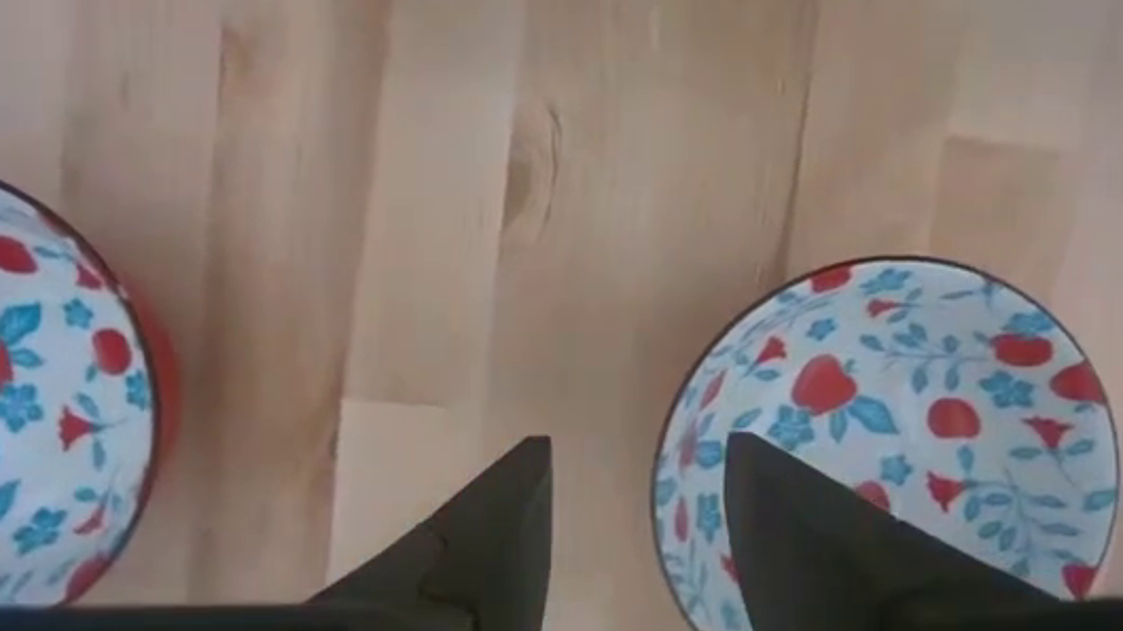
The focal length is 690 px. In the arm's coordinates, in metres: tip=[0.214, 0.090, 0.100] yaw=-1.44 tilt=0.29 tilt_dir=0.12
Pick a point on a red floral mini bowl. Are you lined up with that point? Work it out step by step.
Red floral mini bowl: pixel (41, 358)
Where the gripper would land: (611, 379)
Error right in the image ≈ -0.175 m
Error up in the image ≈ 0.008 m
Image right, in the arm's axes = (cos(yaw), sin(yaw)) = (cos(-1.44), sin(-1.44)) = (0.130, -0.991)
Image up, in the arm's axes = (-sin(yaw), cos(yaw)) = (0.991, 0.130)
Move = error right × image right + error up × image up = -0.175 × (0.130, -0.991) + 0.008 × (0.991, 0.130) = (-0.015, 0.174) m
Goal = tip + move = (0.214, 0.090) + (-0.015, 0.174) = (0.199, 0.264) m
Length of the move = √((-0.015)² + 0.174²) = 0.175 m
Lined up (within 0.02 m)? 0.175 ≥ 0.02, so no
